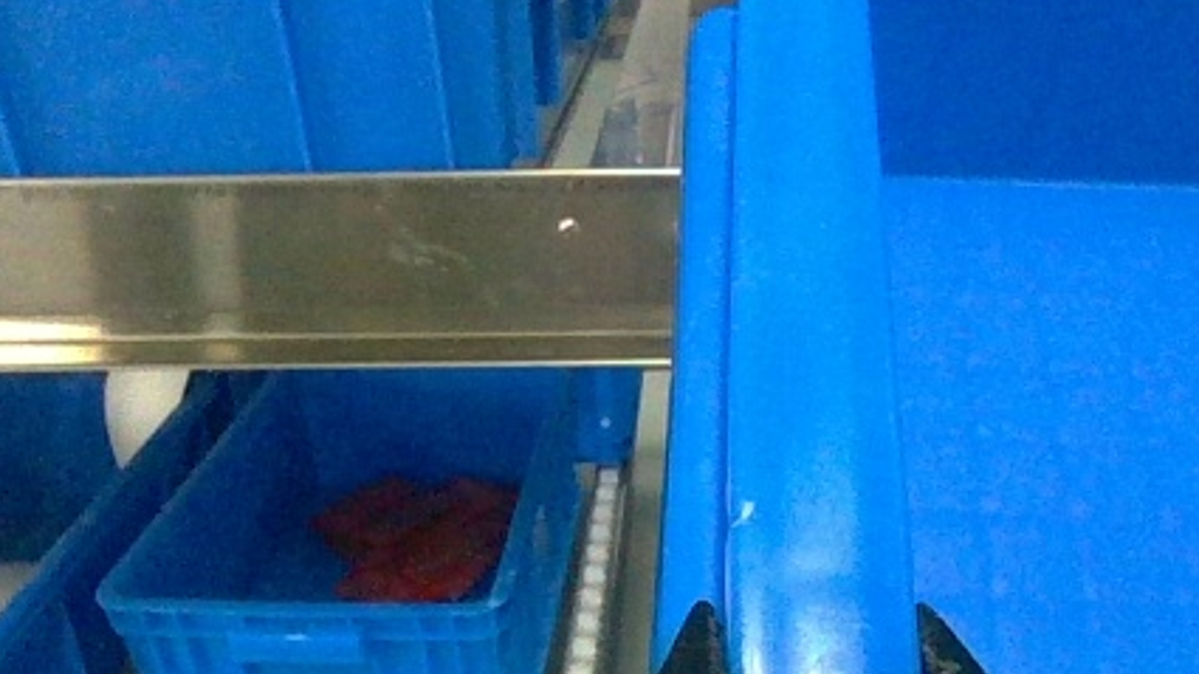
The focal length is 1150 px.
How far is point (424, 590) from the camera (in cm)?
103.1
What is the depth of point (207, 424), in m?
1.056
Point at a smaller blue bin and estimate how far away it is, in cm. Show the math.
Location: (229, 619)
Endpoints: (122, 566), (568, 566)
Apparent size = 568 − 122 = 446 px
Physical size ≈ 36.2 cm
Distance = focal length × physical size ÷ apparent size = 1150 × 36.2 ÷ 446 = 93.3 cm
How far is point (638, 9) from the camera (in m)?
0.851
